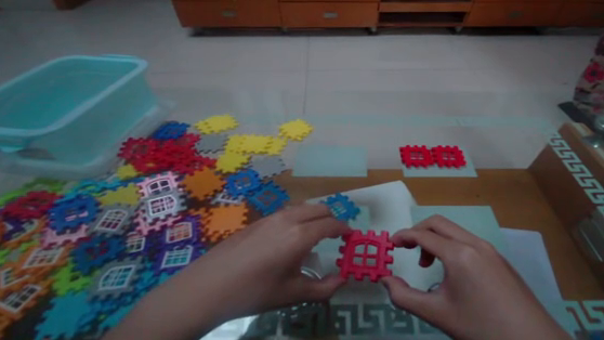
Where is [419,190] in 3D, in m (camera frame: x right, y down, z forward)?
(0.319, 0.075, 0.943)

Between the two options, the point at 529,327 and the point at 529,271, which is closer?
the point at 529,327

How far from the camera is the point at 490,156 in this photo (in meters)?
1.01

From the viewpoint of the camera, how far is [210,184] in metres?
0.56

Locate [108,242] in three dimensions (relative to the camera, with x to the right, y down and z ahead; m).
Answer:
(-0.242, 0.110, 0.530)

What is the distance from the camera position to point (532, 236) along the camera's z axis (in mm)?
795

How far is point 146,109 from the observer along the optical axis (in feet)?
2.25

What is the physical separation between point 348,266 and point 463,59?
1.61 m

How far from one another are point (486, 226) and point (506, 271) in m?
0.26

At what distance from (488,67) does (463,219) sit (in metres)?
1.36

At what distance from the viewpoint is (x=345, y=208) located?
530 mm

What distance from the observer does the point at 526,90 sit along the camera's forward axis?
4.314ft

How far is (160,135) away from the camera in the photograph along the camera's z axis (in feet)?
2.18

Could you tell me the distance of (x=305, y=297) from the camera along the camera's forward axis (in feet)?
1.09

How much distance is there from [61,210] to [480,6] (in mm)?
1831

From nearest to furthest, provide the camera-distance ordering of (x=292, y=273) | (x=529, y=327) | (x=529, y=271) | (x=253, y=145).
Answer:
(x=529, y=327) → (x=292, y=273) → (x=253, y=145) → (x=529, y=271)

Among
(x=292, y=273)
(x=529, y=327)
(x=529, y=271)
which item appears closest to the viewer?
(x=529, y=327)

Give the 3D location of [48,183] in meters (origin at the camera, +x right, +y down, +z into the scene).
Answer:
(-0.387, 0.016, 0.621)

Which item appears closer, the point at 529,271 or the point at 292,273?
the point at 292,273

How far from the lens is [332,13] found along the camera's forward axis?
1.54m

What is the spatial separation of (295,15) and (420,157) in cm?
144.3

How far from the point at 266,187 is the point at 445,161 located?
11.74 inches
